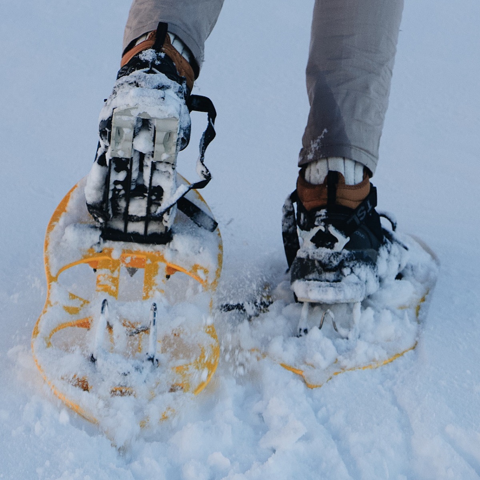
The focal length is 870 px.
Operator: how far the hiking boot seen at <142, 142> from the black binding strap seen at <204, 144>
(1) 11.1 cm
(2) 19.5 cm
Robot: (1) 11.1 cm
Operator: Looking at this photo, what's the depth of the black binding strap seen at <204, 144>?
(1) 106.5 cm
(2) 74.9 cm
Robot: (1) 106.5 cm
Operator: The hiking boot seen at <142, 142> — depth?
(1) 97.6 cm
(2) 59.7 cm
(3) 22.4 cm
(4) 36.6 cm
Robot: (1) 97.6 cm
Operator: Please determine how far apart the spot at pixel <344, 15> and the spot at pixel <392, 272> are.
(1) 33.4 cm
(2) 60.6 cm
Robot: (1) 33.4 cm
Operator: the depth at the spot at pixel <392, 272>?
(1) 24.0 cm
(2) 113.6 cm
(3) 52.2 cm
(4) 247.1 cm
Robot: (2) 113.6 cm
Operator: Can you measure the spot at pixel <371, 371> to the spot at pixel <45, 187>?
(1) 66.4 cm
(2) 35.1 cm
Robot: (1) 66.4 cm
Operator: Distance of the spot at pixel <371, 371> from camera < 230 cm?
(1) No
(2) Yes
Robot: (2) Yes
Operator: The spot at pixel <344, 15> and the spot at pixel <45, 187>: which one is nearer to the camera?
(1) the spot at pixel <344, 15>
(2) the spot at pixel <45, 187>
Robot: (1) the spot at pixel <344, 15>
